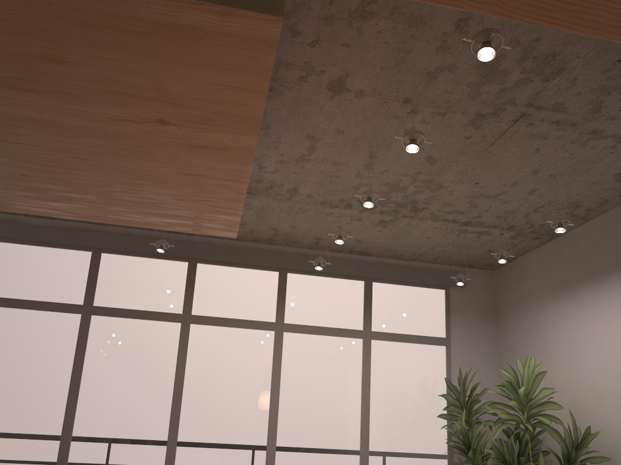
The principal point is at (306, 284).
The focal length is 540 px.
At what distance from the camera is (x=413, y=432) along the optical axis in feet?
19.6

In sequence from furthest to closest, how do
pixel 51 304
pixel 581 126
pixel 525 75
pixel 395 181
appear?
1. pixel 51 304
2. pixel 395 181
3. pixel 581 126
4. pixel 525 75

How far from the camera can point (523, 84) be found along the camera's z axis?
3.18 metres

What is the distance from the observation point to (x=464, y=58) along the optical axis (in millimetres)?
2990

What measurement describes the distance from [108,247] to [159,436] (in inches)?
81.8

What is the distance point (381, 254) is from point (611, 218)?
2409 millimetres

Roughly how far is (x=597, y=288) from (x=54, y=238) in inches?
213

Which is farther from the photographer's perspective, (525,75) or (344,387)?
(344,387)

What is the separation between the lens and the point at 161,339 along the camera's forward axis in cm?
569

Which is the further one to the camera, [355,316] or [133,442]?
[355,316]

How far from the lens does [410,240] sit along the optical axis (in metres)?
5.82

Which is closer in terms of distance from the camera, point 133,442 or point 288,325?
point 133,442

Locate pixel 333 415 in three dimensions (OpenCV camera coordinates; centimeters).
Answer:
(30, 143, 584)

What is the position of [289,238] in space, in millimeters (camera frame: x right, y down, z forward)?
(-189, -514, 5948)

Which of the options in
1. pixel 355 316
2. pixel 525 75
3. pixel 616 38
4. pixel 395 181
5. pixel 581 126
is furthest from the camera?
pixel 355 316

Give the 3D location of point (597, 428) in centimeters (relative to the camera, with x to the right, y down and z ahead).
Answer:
(254, 127, 469)

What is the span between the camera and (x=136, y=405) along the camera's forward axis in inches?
216

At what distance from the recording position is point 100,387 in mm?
5452

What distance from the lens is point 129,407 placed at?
546 centimetres

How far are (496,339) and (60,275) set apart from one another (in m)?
5.02

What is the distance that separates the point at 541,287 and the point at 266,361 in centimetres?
305

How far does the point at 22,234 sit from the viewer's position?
563 cm

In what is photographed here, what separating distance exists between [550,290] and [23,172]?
16.0 feet
